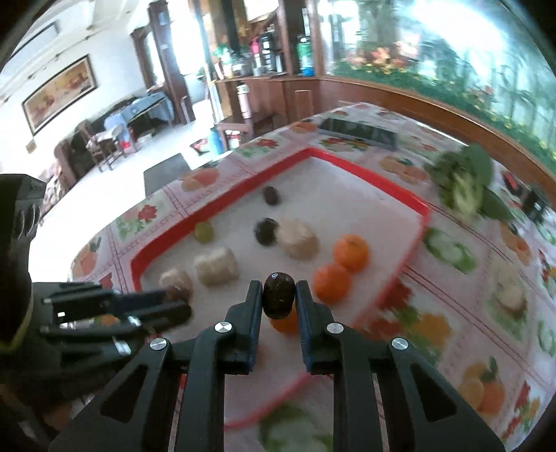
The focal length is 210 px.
Of the dark date at pixel x=278, y=296 and the point at x=265, y=238, which is a longer way from the camera? the point at x=265, y=238
Of the point at x=338, y=369 and the point at x=143, y=224, which is a longer way from the camera? the point at x=143, y=224
Of the point at x=269, y=112 and the point at x=191, y=274, which is a longer way from the camera? the point at x=269, y=112
Of the point at x=97, y=182 and the point at x=281, y=197, which is a longer way from the camera? the point at x=97, y=182
how far between the point at x=191, y=274 and the dark date at pixel x=278, y=296 around 0.133 m
So how far is the point at x=338, y=369 from the point at x=97, y=182? around 3.579 m
